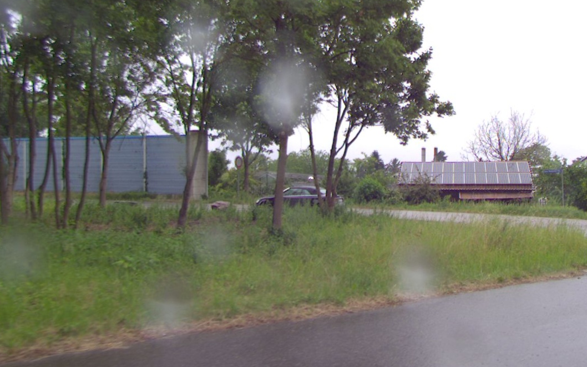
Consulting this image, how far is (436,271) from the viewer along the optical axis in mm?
8223

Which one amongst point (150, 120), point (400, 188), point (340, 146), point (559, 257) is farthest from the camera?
point (400, 188)

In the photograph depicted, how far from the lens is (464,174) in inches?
1632

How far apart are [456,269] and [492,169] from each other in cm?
3584

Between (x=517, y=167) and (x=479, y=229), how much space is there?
33.9m

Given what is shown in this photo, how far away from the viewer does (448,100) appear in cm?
1999

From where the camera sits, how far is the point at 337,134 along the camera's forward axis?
70.5 ft

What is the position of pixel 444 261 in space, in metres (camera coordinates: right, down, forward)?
(2.43, 1.21, 8.66)

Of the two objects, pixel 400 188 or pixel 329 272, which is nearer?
pixel 329 272

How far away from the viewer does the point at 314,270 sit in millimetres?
8167

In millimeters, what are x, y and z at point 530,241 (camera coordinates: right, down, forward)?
(4867, 1140, 10870)

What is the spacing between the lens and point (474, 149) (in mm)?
45966

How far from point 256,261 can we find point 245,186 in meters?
30.4

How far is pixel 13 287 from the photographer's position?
6.08 m

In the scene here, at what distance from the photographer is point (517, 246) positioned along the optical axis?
411 inches

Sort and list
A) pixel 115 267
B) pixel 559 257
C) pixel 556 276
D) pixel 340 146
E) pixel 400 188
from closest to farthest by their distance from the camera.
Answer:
pixel 115 267 < pixel 556 276 < pixel 559 257 < pixel 340 146 < pixel 400 188

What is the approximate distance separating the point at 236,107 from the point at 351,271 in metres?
30.3

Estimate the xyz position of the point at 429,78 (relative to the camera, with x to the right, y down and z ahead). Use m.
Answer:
(4.81, -3.54, 18.96)

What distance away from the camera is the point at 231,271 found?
305 inches

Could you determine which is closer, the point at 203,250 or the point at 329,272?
the point at 329,272

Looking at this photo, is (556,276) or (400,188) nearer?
(556,276)

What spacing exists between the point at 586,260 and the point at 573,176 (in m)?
29.3

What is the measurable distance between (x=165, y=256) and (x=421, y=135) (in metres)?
13.4
